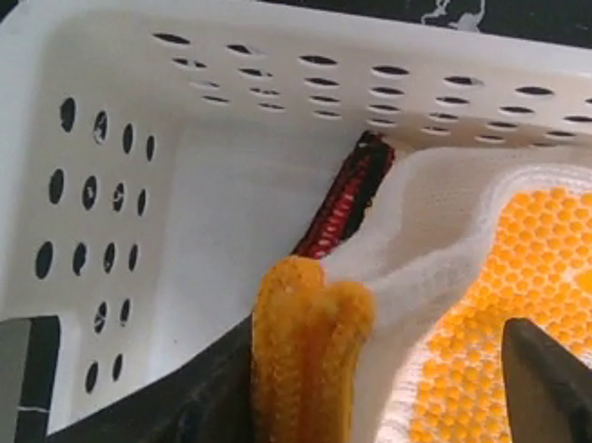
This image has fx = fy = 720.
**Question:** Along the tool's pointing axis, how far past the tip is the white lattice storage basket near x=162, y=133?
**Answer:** 6.9cm along the approach axis.

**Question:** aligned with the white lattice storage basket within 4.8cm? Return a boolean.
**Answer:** False

